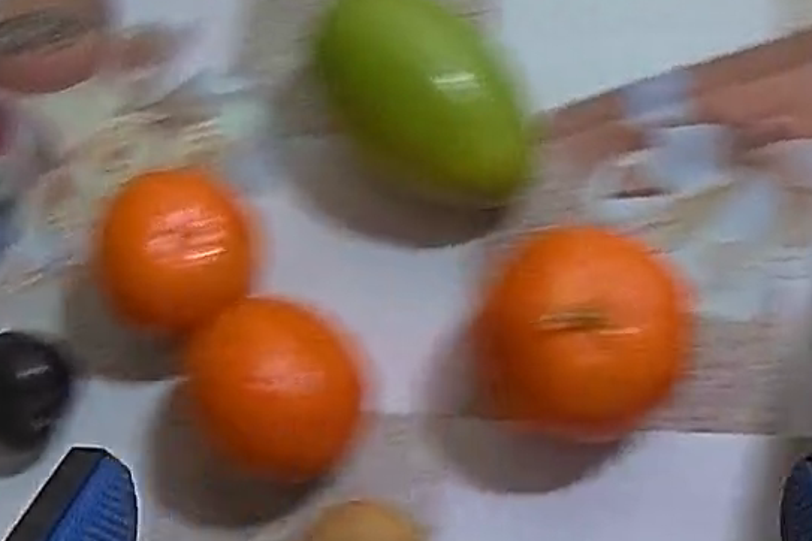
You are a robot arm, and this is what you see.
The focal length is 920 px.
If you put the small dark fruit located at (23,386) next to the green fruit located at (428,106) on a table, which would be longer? the green fruit
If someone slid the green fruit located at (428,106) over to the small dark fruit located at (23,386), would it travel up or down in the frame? down
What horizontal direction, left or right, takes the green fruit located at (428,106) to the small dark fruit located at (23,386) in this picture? left
